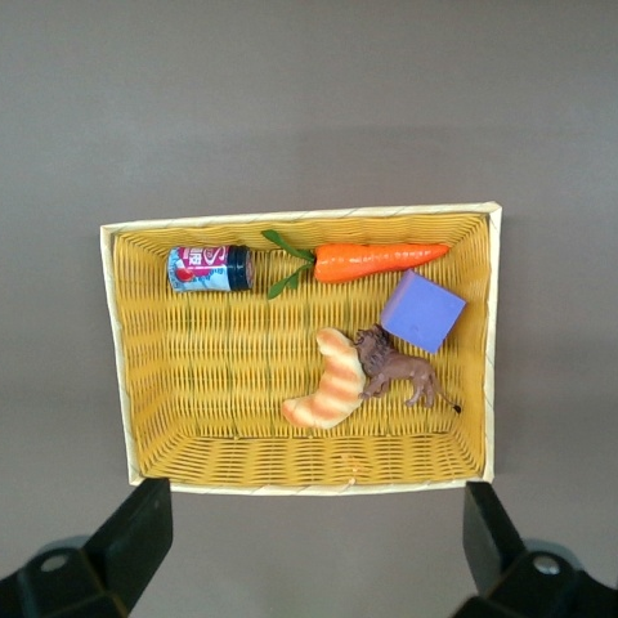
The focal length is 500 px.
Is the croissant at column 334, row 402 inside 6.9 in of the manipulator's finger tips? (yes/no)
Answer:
No
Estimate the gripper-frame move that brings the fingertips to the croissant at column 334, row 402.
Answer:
Left 0.4 in, down 3.2 in, forward 14.3 in
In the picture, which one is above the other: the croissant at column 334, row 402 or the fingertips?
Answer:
The croissant at column 334, row 402
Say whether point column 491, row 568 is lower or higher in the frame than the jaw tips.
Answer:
Lower
